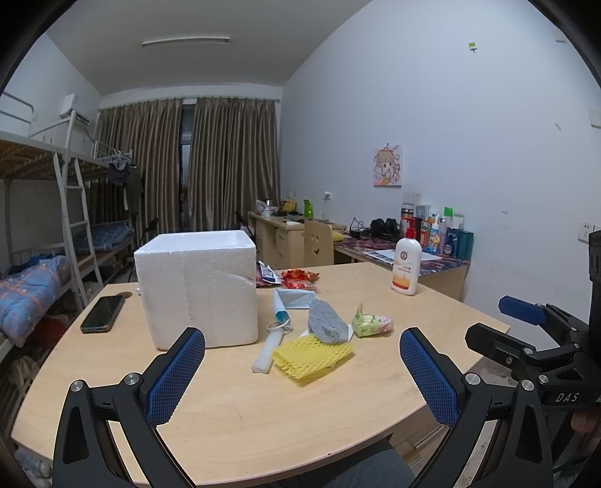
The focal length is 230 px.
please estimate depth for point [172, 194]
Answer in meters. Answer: 3.124 m.
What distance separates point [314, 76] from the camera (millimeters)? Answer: 2242 mm.
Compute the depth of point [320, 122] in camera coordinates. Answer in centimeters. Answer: 227.2 cm.
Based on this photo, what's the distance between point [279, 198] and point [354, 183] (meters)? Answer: 2.090 m.
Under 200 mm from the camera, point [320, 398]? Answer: No.
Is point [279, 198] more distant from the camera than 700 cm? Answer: No.
